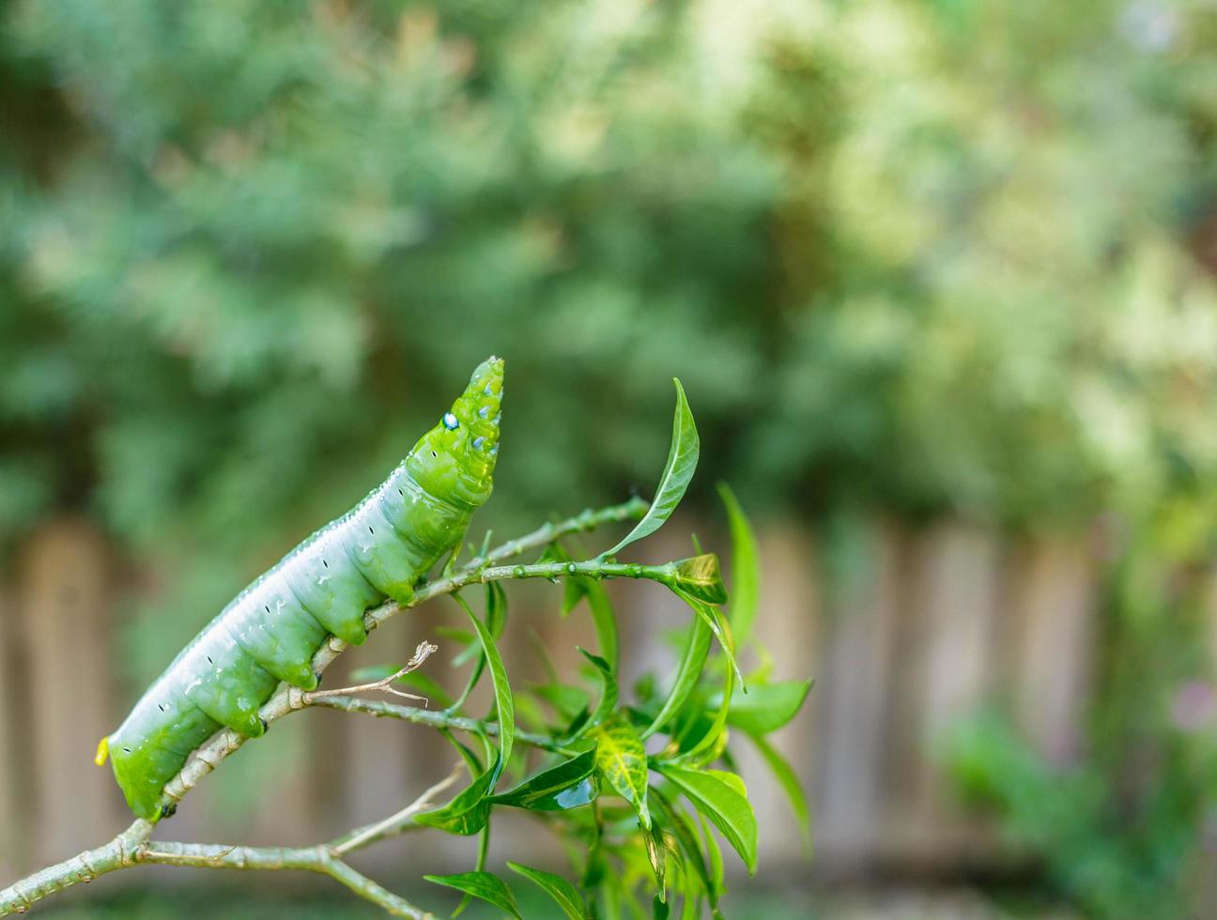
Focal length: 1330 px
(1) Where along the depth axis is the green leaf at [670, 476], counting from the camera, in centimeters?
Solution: 19.2 cm
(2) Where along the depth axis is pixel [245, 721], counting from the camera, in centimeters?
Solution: 20.6 cm
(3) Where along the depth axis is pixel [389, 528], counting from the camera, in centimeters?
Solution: 20.4 cm
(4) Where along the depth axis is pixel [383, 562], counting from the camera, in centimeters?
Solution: 20.4 cm
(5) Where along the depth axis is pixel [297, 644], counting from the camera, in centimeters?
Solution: 20.6 cm
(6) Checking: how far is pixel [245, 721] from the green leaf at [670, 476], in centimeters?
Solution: 7.7 cm
